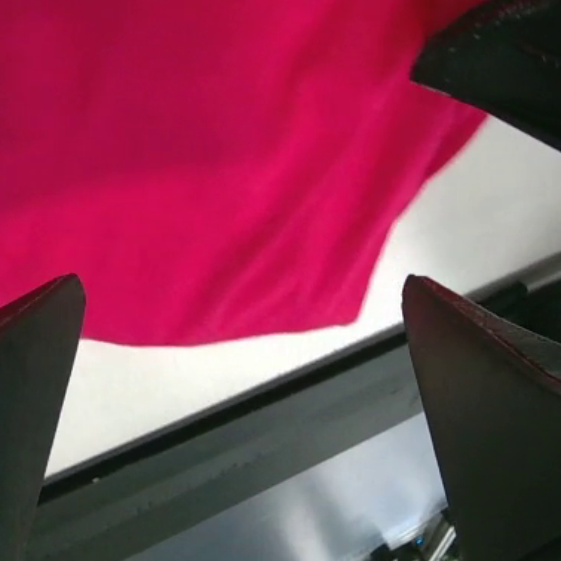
How far left/right must the TCP travel to sit in line with the shirt at 184,76? Answer: left by 1.4 centimetres
